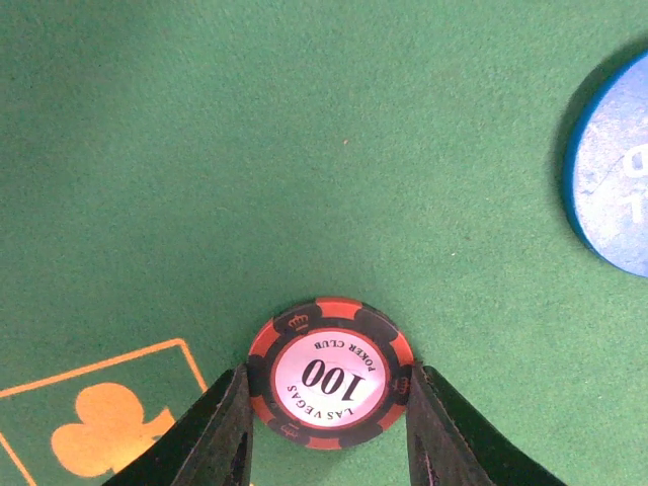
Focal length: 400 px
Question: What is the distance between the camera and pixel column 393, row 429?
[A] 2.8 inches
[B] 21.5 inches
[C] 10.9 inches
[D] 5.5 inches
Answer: A

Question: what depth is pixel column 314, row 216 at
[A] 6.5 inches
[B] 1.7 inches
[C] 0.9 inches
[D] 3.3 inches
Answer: D

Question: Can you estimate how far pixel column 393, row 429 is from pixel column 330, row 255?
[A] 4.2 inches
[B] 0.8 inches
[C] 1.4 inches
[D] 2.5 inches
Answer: C

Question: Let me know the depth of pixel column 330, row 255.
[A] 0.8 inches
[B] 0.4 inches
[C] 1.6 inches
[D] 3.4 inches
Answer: D

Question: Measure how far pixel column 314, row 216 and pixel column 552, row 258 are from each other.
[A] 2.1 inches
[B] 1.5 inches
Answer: A

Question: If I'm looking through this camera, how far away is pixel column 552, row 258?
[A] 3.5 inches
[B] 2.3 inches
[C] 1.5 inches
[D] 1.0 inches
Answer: A

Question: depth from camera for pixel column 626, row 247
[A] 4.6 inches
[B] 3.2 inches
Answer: B

